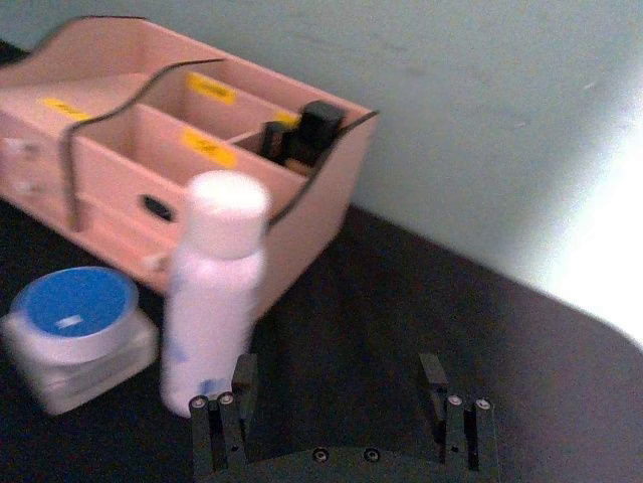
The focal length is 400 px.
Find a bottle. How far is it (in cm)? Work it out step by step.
Pixel: (217, 292)
Opposite edges: (169, 287), (256, 301)
Size in the image = sqrt((256 - 169)^2 + (301 - 287)^2) = 88 px
Real size ≈ 4.2 cm
Depth = focal length * real size / size in the image = 400 * 4.2 / 88 = 19.1 cm
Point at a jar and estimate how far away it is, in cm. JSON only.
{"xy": [79, 322], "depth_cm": 20.7}
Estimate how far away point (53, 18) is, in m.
0.587
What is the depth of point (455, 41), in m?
0.387
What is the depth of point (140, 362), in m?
0.246
